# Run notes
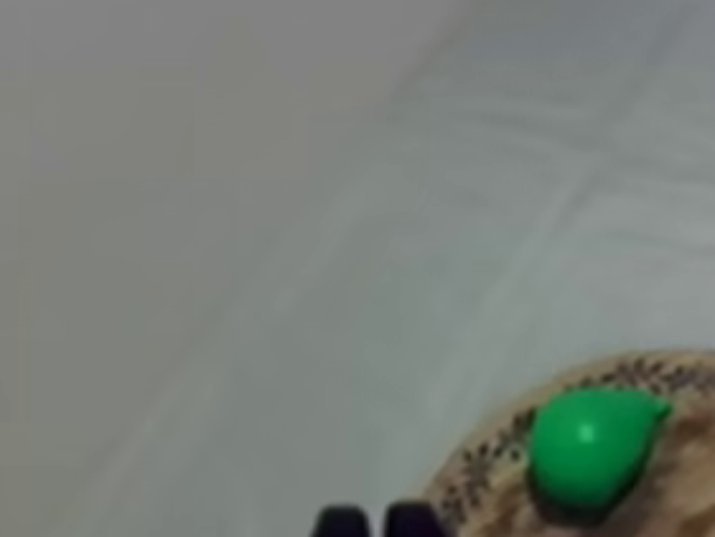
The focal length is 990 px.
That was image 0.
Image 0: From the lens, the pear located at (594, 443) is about 53.7 cm away.
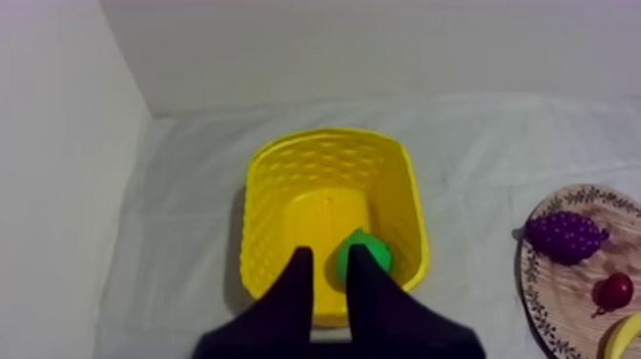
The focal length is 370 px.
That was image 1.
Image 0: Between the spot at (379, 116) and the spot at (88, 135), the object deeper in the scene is the spot at (379, 116).
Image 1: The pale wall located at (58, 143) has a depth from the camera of 40.9 cm.
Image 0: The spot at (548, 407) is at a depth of 55.7 cm.
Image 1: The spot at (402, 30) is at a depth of 56.3 cm.
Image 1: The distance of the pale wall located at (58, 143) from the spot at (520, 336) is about 65.7 cm.
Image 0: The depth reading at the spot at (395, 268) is 74.5 cm.
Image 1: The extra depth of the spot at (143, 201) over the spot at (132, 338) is 13.9 cm.
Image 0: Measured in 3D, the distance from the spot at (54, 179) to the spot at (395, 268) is 26.2 cm.
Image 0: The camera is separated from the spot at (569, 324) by 66.2 cm.
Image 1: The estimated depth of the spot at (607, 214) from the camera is 46.2 cm.
